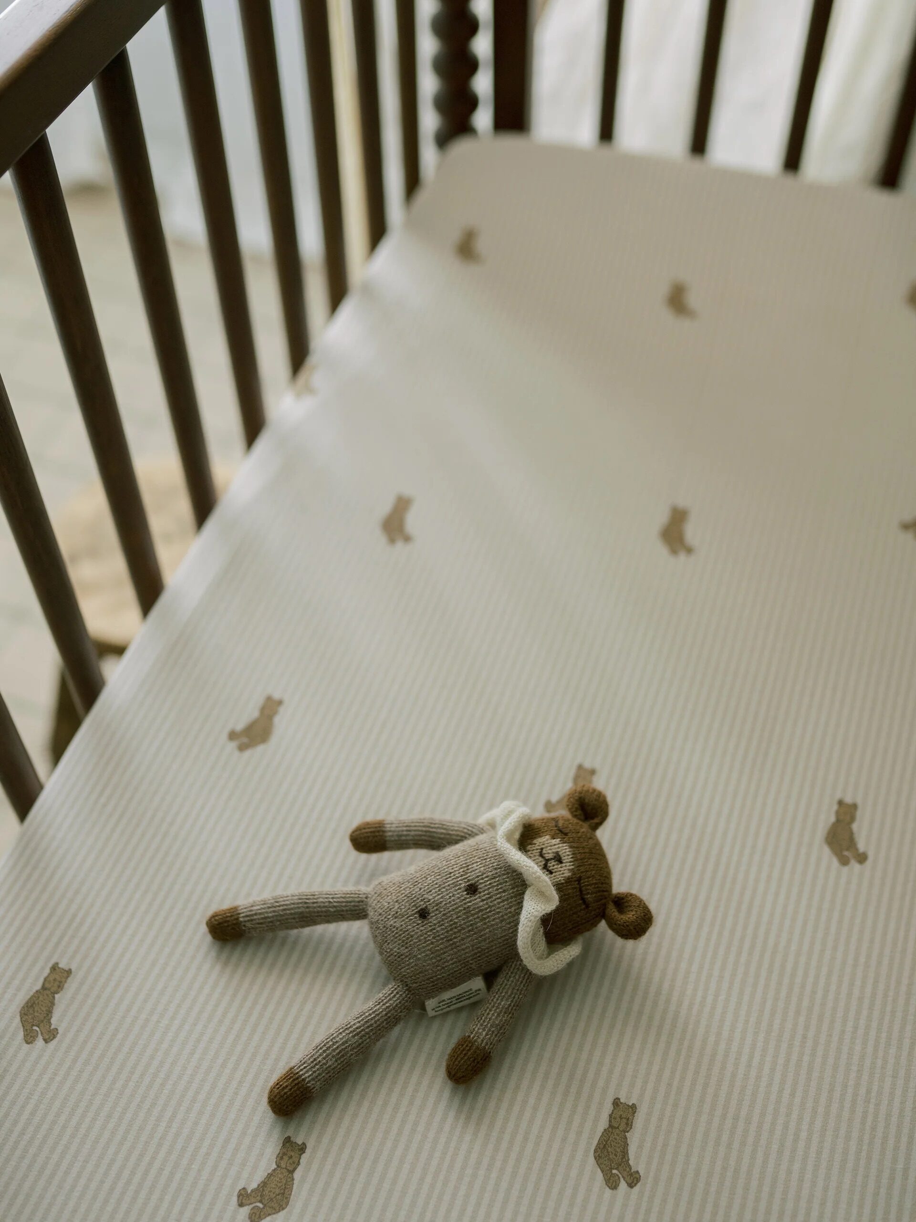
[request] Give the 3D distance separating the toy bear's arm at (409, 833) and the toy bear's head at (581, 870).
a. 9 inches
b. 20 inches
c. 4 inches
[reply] c. 4 inches
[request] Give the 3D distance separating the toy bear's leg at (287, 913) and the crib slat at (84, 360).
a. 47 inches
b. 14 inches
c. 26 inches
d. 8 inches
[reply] b. 14 inches
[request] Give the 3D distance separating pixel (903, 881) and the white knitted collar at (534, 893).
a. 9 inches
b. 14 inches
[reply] a. 9 inches
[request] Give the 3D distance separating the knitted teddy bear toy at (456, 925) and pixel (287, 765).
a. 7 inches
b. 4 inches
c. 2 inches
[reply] a. 7 inches
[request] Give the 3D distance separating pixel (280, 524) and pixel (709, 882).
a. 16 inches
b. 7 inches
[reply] a. 16 inches
